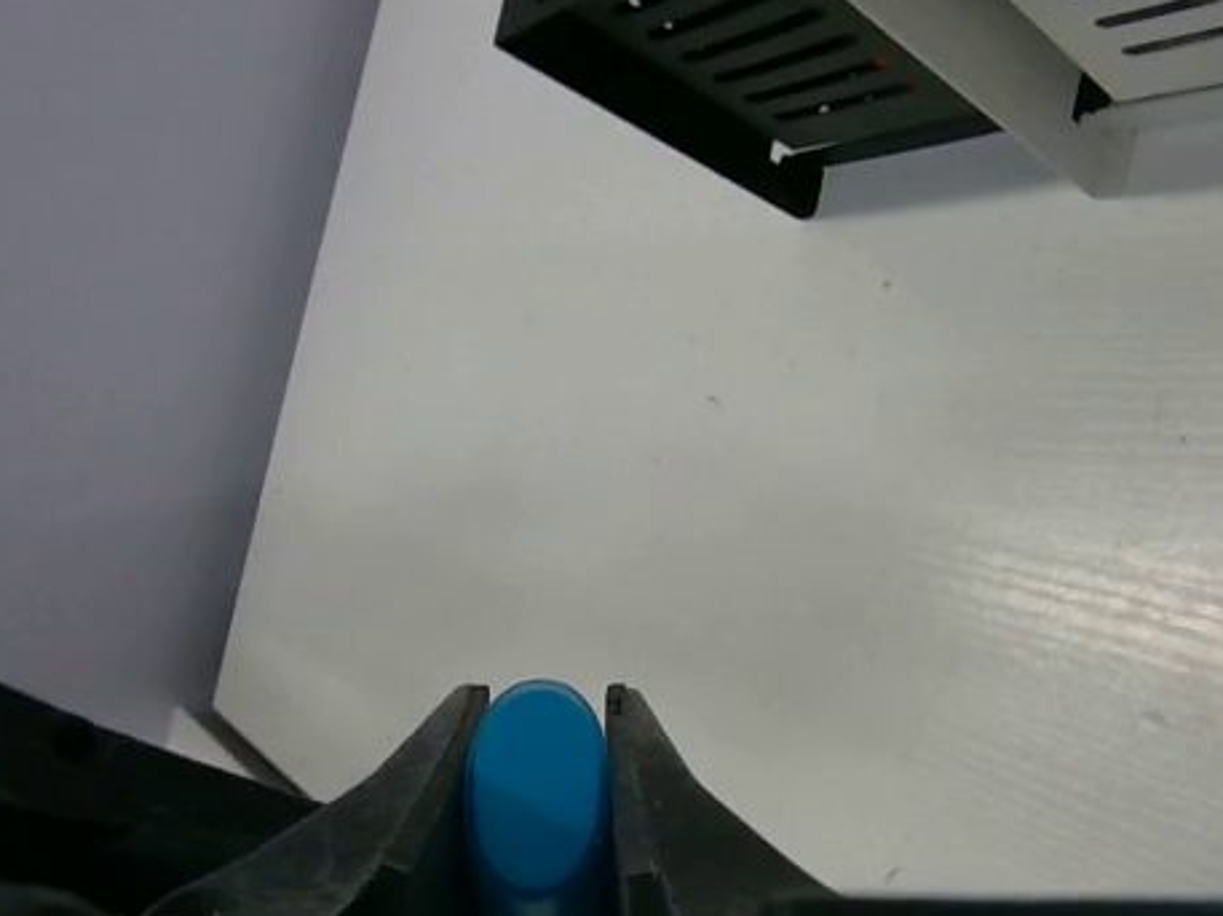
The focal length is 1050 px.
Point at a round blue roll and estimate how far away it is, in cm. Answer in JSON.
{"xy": [549, 895], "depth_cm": 7.8}
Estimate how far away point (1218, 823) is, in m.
0.23
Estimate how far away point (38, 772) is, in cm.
15.5
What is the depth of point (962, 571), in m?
0.29
